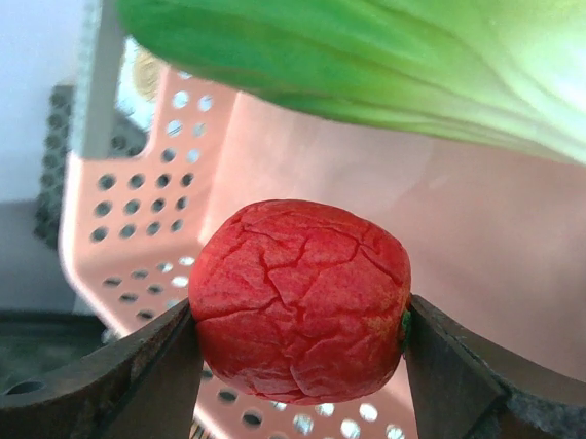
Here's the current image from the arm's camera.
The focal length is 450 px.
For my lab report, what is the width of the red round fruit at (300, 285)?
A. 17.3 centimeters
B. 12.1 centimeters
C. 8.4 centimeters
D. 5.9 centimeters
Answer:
D
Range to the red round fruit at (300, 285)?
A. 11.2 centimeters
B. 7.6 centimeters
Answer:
A
